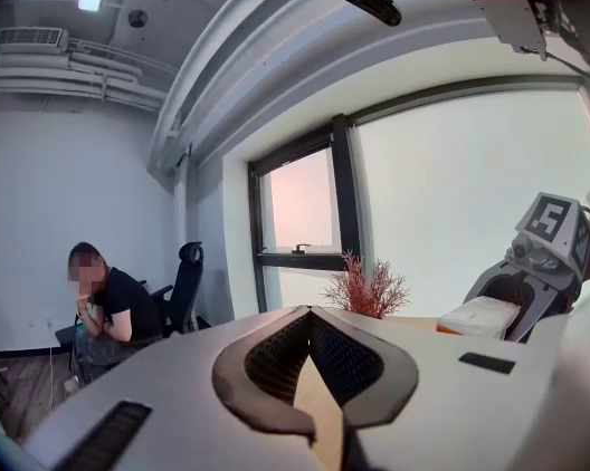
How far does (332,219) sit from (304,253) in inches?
12.72

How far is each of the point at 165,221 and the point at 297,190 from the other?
1731mm

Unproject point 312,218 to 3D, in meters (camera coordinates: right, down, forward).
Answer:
(0.121, -0.121, 1.174)

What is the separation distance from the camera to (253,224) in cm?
149.4

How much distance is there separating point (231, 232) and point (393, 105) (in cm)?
144.0

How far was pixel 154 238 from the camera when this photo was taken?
1.717 metres

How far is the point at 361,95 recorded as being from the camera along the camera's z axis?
693 mm

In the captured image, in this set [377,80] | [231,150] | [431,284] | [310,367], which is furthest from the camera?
[231,150]

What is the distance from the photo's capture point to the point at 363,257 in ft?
2.979

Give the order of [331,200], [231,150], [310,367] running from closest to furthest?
[310,367] → [331,200] → [231,150]

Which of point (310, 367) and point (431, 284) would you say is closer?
point (310, 367)

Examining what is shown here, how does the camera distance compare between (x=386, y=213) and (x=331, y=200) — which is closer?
(x=386, y=213)

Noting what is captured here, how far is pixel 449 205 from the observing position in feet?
2.127

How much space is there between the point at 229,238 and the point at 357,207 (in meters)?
1.003

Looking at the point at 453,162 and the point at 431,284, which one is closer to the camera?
the point at 453,162

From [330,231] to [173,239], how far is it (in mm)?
1932

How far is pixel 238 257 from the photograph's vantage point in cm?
139.7

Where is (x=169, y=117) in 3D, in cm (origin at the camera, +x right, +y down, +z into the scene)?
(-92.5, -82.9, 90.5)

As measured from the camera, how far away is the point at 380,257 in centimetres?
91.7

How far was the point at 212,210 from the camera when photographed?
1.470 m

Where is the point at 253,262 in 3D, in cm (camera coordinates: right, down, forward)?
(-37.9, 25.0, 151.3)

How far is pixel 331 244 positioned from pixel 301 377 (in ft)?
2.653

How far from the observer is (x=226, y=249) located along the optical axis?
1316 millimetres
